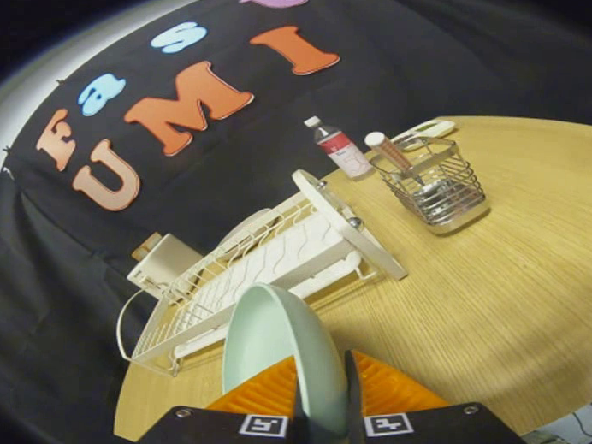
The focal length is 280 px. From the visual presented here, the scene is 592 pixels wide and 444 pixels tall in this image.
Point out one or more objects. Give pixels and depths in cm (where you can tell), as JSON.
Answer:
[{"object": "plate", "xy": [277, 350]}, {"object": "wire basket", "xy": [440, 188]}, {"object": "white wire dish rack", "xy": [243, 277]}, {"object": "small bottle", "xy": [339, 146], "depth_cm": 55.5}, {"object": "wooden worktop", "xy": [534, 281], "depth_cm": 14.0}]

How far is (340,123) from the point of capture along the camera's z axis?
75.8 cm

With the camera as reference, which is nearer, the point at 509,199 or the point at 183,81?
the point at 509,199

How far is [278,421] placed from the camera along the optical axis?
0.065 m

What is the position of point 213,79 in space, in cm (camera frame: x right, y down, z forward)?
(-24.1, -47.7, 68.6)

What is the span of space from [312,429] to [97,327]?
1.112m

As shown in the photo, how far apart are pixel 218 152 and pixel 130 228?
0.456 m

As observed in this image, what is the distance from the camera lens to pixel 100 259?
3.071 ft

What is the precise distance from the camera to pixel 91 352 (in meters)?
0.710

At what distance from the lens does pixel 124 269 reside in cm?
94.4

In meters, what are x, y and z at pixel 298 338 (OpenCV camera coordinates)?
(0.001, 0.057, 0.110)

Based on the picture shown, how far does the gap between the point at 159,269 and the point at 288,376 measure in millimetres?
626

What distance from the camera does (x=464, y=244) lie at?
8.63 inches

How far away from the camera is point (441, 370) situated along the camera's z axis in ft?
0.449

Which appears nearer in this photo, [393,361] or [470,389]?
[470,389]

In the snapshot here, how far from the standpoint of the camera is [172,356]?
38.5 centimetres

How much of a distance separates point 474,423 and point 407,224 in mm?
282

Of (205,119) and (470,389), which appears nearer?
(470,389)
